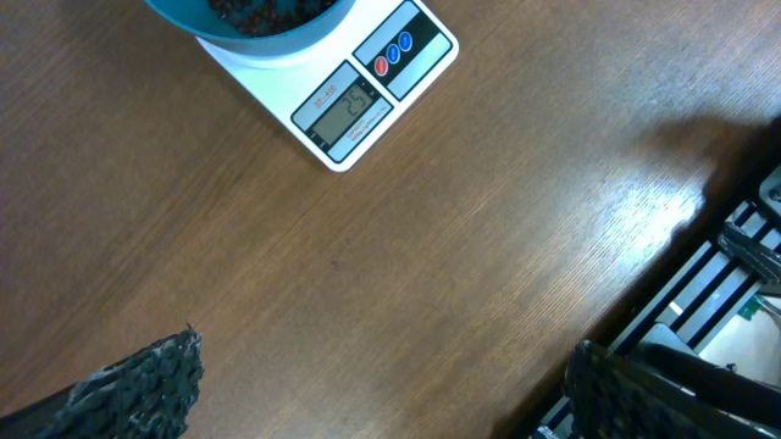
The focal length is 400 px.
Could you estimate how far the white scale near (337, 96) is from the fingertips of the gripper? Roughly 27.0cm.
